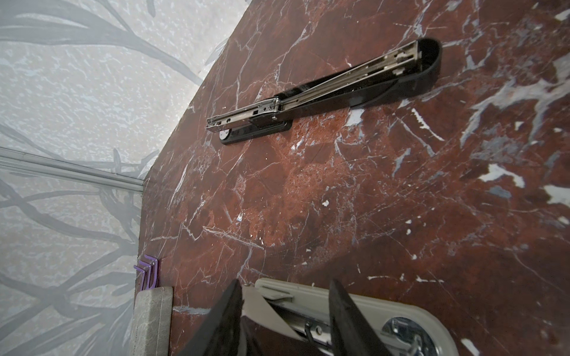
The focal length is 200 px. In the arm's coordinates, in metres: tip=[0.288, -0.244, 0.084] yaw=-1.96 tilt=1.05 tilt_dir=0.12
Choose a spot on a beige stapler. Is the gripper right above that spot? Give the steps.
Beige stapler: pixel (378, 310)
Where the gripper would land: (348, 282)
Gap right in the picture ≈ 0.021 m
Gap up in the picture ≈ -0.014 m
Picture right, in the arm's axes = (cos(yaw), sin(yaw)) = (cos(-1.96), sin(-1.96)) = (-0.379, -0.925)
Picture up, in the arm's axes = (-sin(yaw), cos(yaw)) = (0.925, -0.379)
Move = gap right × picture right + gap up × picture up = 0.021 × (-0.379, -0.925) + (-0.014) × (0.925, -0.379) = (-0.021, -0.014) m
Target = tip + move = (0.288, -0.244) + (-0.021, -0.014) = (0.267, -0.258) m
Distance to move = √((-0.021)² + (-0.014)²) = 0.025 m
Lined up (within 0.02 m)? 0.025 ≥ 0.02, so no
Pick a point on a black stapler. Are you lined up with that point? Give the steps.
Black stapler: pixel (323, 89)
Where the gripper would land: (348, 282)
Gap right in the picture ≈ 0.009 m (measured in the arm's xy plane; from this camera angle, the point appears left of the landing spot)
Gap up in the picture ≈ 0.147 m
Picture right, in the arm's axes = (cos(yaw), sin(yaw)) = (cos(-1.96), sin(-1.96)) = (-0.379, -0.925)
Picture up, in the arm's axes = (-sin(yaw), cos(yaw)) = (0.925, -0.379)
Move = gap right × picture right + gap up × picture up = 0.009 × (-0.379, -0.925) + 0.147 × (0.925, -0.379) = (0.133, -0.064) m
Target = tip + move = (0.288, -0.244) + (0.133, -0.064) = (0.421, -0.308) m
Distance to move = √(0.133² + (-0.064)²) = 0.148 m
Lined up (within 0.02 m)? 0.148 ≥ 0.02, so no
